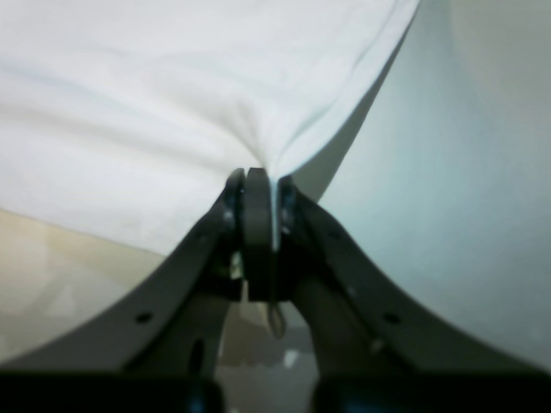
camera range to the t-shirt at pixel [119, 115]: 16.9 centimeters
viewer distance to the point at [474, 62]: 15.1 centimeters
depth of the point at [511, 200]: 14.7 centimeters
